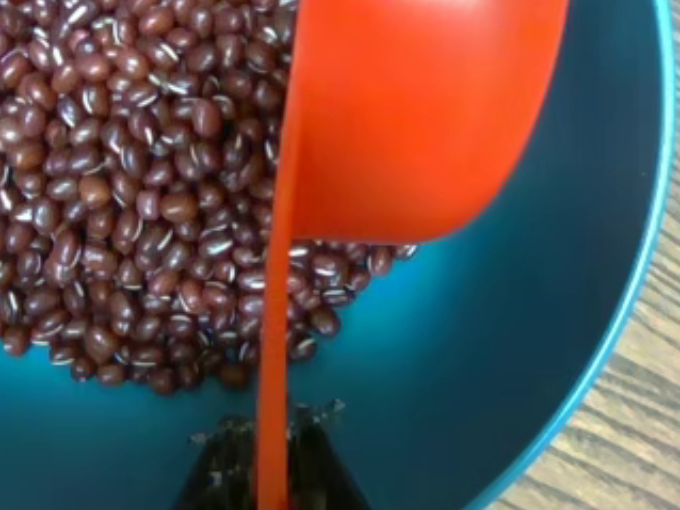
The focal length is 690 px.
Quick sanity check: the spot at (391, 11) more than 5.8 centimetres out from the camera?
Yes.
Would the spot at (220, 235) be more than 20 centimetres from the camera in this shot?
No.
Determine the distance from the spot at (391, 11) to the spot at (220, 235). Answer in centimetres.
Just about 7.6 centimetres.
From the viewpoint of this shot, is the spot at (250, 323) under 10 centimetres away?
No.
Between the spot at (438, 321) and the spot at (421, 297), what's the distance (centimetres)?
The distance is about 0.9 centimetres.
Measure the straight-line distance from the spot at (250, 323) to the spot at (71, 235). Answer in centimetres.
Around 4.4 centimetres.
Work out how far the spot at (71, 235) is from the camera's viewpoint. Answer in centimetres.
14.6 centimetres or so.
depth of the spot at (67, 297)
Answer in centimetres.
The depth is 15.0 centimetres.
